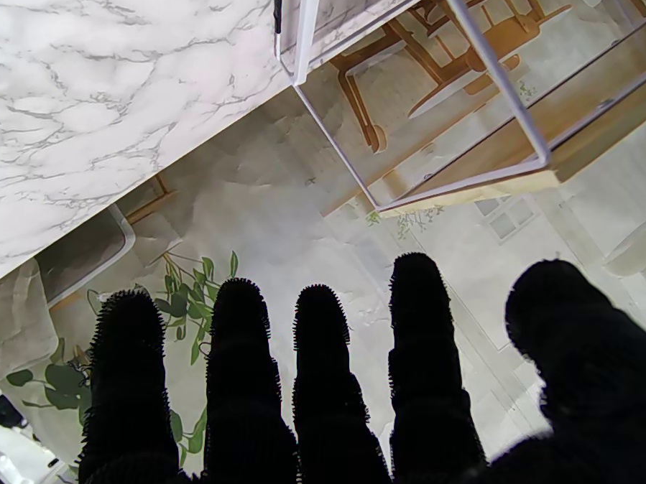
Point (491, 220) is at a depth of 26.8 inches.
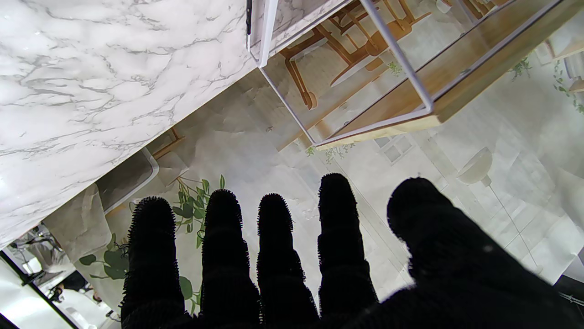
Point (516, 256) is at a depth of 29.0 inches.
